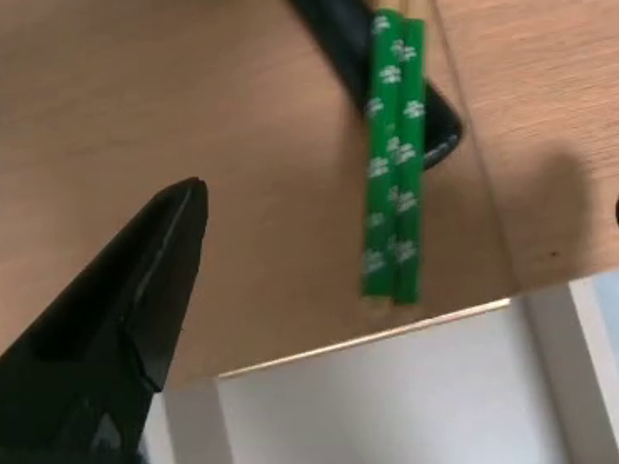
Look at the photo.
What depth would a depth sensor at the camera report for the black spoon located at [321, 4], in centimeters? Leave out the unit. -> 15.8
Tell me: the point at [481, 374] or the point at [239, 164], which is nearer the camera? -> point at [239, 164]
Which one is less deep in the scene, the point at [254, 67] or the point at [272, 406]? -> point at [254, 67]
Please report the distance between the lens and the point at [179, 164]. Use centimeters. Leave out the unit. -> 16.7
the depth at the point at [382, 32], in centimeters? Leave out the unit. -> 15.4
